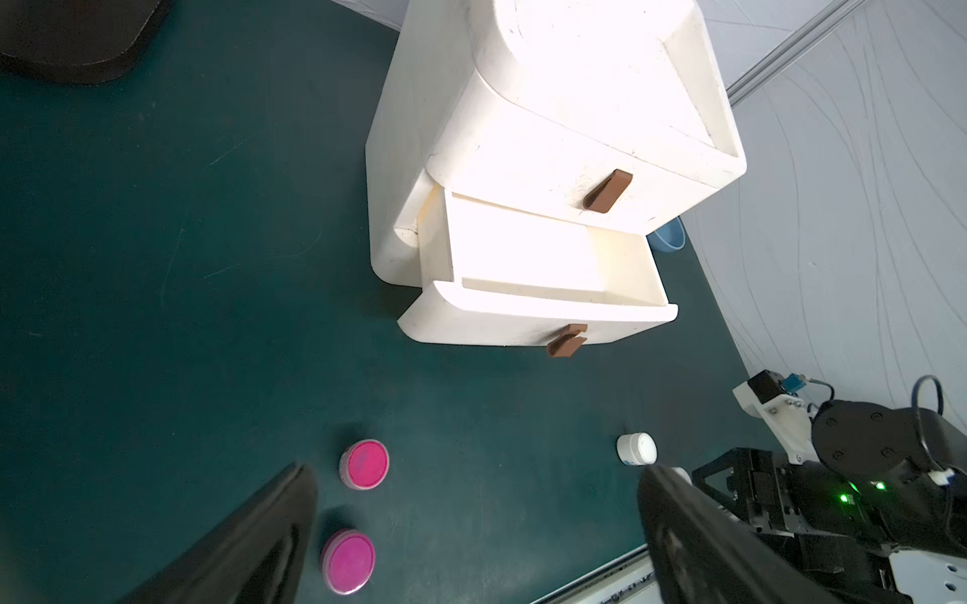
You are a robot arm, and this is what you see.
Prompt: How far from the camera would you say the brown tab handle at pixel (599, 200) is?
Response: 263 mm

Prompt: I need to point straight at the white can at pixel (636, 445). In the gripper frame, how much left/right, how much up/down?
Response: 190 mm right and 250 mm down

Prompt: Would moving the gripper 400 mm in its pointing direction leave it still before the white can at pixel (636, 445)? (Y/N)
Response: N

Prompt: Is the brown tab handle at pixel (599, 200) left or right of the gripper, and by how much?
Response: 94 mm right

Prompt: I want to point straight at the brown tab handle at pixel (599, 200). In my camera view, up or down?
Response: Up

